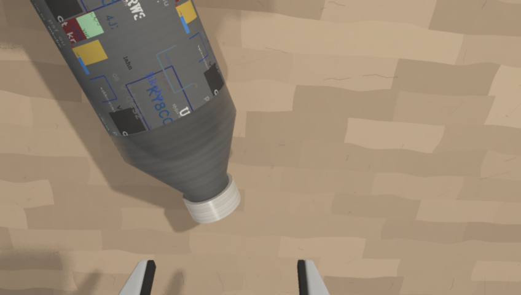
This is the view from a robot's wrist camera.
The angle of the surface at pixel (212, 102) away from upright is 36°.
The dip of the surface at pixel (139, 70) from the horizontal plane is 8°.
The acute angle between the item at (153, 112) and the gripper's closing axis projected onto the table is 71°.
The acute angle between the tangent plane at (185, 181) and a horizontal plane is 30°.
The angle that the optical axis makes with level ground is 63°.
